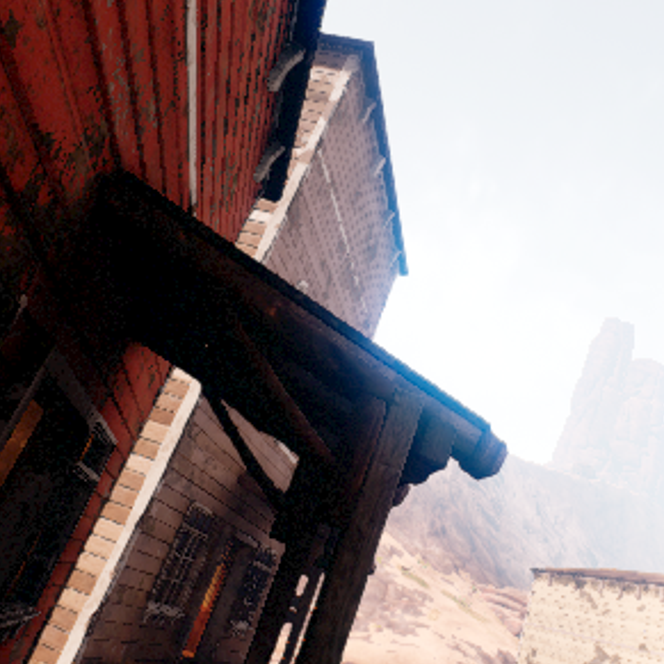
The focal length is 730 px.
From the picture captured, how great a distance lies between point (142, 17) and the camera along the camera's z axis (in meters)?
3.15

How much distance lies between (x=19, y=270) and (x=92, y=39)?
3.27ft

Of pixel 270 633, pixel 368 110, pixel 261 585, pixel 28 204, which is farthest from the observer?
pixel 261 585

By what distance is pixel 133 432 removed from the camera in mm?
7880

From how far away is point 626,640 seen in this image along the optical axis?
25404 millimetres

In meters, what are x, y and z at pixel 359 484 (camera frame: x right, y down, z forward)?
(0.14, 0.68, 3.41)

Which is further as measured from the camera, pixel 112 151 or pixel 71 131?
pixel 112 151

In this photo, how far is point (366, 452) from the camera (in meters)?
3.46

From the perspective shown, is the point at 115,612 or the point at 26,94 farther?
the point at 115,612

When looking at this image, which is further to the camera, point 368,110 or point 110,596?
point 368,110

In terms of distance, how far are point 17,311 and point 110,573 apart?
7145 millimetres

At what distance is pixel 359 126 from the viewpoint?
44.3 feet

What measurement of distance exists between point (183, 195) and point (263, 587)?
12.1 meters

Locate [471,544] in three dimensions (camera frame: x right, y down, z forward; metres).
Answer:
(12.67, 18.58, 66.78)

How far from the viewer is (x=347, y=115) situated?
41.9ft

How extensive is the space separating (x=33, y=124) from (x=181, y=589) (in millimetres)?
10524

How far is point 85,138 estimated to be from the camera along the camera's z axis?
3184 mm

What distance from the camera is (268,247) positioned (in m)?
11.1

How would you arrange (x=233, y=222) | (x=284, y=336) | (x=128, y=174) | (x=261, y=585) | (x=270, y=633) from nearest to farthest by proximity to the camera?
1. (x=284, y=336)
2. (x=128, y=174)
3. (x=270, y=633)
4. (x=233, y=222)
5. (x=261, y=585)

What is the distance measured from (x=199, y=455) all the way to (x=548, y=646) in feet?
76.3

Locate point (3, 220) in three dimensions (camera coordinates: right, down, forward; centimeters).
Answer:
(-121, -43, 279)

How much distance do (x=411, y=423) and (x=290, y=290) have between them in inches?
36.5

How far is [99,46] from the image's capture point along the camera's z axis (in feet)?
9.32
